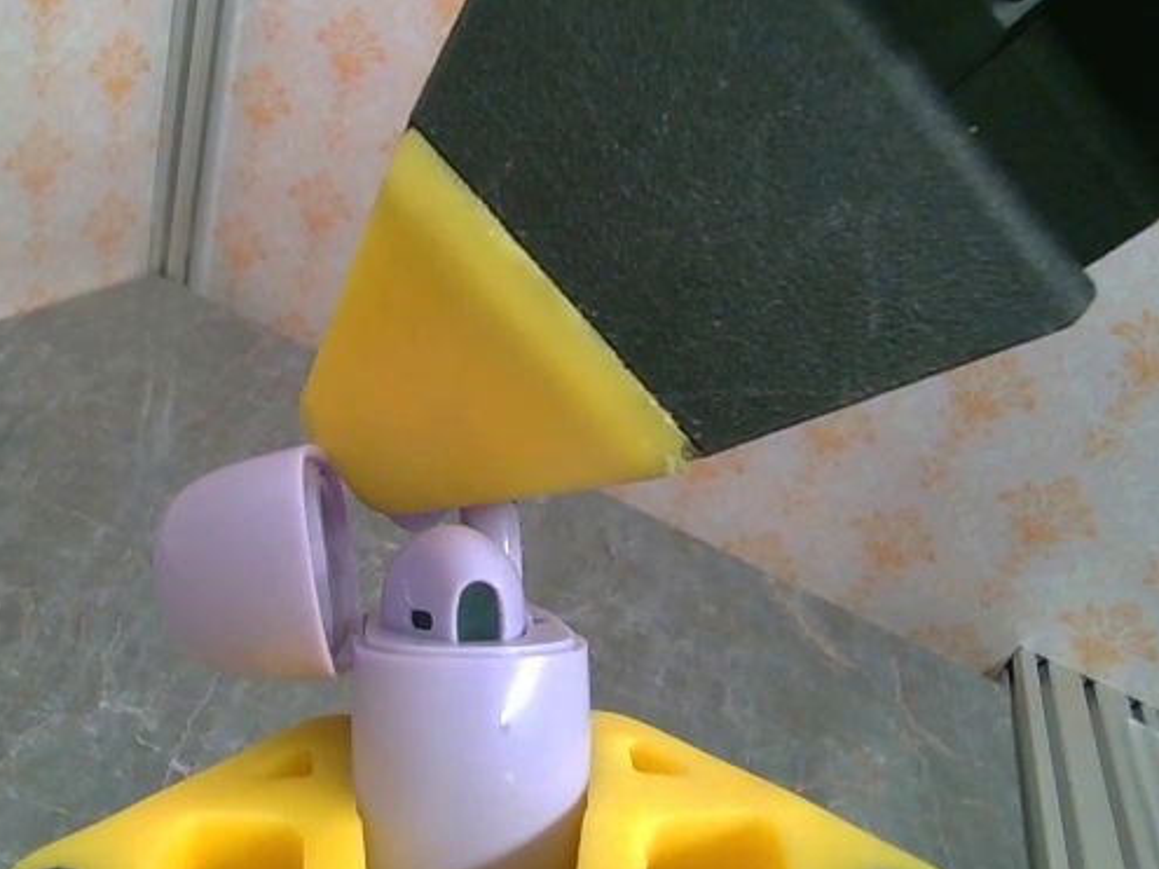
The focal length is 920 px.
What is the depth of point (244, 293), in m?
0.808
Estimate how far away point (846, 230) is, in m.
0.068
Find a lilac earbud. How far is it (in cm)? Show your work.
Location: (455, 591)
Opposite edges: (385, 584), (520, 584)
Apparent size = 520 − 385 = 135 px
Physical size ≈ 1.1 cm
Depth = focal length × physical size ÷ apparent size = 920 × 1.1 ÷ 135 = 7.5 cm
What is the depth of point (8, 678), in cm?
39.7
